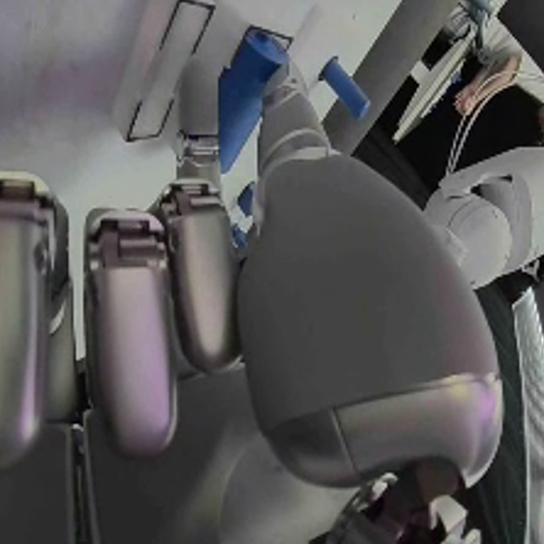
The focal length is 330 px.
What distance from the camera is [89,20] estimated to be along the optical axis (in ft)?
0.26

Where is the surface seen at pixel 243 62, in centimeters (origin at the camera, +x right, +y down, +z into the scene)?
(-1.1, -6.7, 12.0)

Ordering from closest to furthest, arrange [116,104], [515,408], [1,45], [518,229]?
1. [1,45]
2. [116,104]
3. [518,229]
4. [515,408]

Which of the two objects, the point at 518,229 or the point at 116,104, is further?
the point at 518,229

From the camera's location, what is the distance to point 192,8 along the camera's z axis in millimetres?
94

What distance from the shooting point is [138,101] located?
111 mm

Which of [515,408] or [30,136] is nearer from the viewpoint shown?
[30,136]

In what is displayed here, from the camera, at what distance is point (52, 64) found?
8.1 centimetres

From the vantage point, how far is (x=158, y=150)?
0.16 m

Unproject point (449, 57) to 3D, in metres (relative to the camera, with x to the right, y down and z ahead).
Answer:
(0.874, -0.771, 1.293)

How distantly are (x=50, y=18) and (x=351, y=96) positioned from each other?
0.20m

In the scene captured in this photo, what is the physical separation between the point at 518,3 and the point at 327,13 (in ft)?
4.80

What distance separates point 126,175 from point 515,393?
2.74m

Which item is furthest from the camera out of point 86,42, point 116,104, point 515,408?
point 515,408

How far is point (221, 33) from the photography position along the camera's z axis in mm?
110

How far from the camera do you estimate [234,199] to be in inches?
11.44

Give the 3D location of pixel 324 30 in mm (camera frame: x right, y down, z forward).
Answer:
(36, -124, 187)

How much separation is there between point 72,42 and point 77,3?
1.2cm

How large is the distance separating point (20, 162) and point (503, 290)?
11.283ft

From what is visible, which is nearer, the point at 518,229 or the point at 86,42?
the point at 86,42

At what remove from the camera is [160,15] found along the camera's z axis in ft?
0.30

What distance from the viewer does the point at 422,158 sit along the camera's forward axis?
2386 mm
